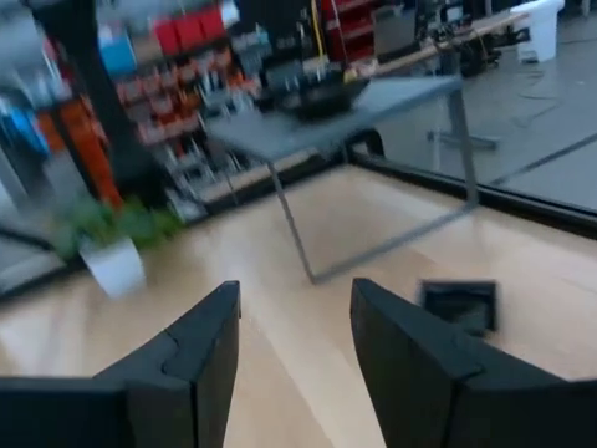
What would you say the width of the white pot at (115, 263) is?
I'd estimate 66 millimetres.

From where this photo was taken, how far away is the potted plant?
I'd estimate 549 millimetres.

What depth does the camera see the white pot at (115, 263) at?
Somewhere near 552 millimetres.

